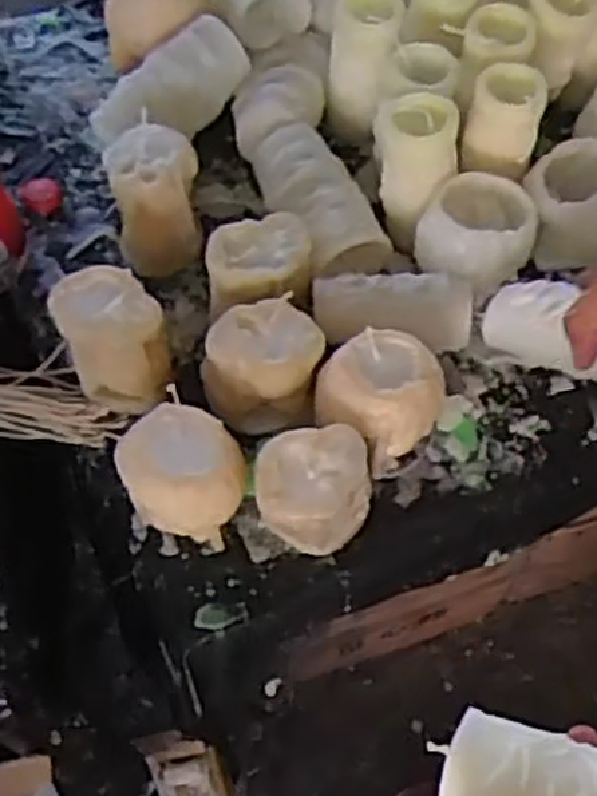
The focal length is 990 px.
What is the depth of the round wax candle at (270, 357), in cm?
66.4
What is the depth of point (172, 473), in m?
0.595
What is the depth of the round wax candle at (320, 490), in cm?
62.6
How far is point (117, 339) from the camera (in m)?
0.645
